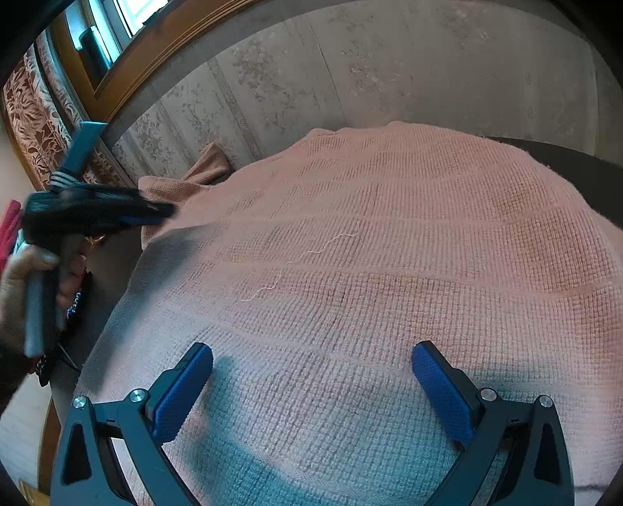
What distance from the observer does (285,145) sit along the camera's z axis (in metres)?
0.435

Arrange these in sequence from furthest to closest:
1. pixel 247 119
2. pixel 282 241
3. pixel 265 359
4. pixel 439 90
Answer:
1. pixel 247 119
2. pixel 439 90
3. pixel 282 241
4. pixel 265 359

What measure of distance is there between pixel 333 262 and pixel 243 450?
0.404 ft

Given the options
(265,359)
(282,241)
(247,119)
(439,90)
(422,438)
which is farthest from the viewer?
(247,119)

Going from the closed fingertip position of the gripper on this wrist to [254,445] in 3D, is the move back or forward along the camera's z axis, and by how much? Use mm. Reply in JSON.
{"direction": "back", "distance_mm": 42}

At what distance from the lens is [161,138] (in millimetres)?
464

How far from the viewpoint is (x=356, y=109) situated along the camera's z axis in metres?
0.344

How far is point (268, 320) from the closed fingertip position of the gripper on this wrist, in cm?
2.9

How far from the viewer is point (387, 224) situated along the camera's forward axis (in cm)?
16.4

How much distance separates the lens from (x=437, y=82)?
0.828 feet

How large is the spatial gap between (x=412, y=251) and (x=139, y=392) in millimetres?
159

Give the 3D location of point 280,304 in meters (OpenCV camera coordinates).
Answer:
(-0.019, 0.023, 0.145)

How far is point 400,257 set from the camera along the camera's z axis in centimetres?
14.2

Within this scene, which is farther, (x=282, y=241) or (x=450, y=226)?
(x=282, y=241)

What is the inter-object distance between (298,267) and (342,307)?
4.5cm

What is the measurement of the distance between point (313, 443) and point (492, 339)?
0.321ft

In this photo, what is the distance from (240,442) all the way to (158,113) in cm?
65.1

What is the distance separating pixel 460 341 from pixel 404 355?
0.030m

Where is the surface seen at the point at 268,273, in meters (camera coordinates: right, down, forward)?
(-0.030, 0.004, 0.169)

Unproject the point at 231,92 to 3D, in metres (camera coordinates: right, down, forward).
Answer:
(-0.158, -0.343, 0.362)

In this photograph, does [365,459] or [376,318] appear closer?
[365,459]

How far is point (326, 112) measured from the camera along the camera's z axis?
0.362 m

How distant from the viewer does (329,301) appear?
137mm

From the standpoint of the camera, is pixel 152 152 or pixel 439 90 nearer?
pixel 439 90

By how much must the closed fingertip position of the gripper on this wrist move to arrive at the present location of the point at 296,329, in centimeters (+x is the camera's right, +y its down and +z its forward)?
(-0.9, -0.2, 0.0)

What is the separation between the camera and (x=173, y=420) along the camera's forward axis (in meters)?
0.063

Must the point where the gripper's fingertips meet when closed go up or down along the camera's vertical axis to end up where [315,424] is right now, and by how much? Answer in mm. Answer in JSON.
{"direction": "down", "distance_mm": 34}
